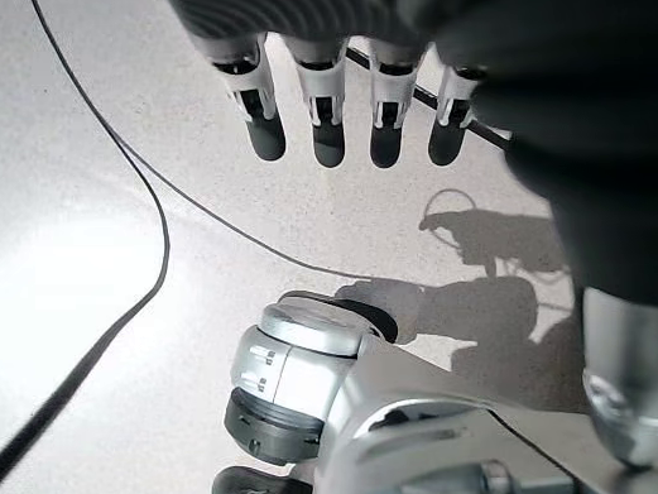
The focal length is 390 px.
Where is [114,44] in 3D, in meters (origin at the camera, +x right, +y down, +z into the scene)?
(-0.289, -0.272, 0.559)

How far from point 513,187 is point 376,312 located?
1.123 feet

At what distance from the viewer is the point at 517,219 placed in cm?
67.5

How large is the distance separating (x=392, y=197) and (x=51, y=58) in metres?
0.51

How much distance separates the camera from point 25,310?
0.52 m

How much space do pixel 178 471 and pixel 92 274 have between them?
29.2 cm

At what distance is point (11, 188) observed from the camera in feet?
1.73

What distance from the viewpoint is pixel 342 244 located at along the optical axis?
23.90 inches

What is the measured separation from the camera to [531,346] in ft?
2.11

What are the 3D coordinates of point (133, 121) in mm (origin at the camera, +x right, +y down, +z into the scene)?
(-265, -169, 555)

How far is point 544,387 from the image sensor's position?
638 mm

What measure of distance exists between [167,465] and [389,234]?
463mm

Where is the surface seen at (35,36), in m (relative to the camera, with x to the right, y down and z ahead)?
(-0.383, -0.275, 0.547)

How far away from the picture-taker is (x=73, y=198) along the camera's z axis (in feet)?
1.76

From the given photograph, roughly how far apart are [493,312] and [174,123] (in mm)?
577

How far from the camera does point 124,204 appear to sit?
54.4 cm

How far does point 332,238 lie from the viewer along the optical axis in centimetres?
59.9

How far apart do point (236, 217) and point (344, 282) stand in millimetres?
187
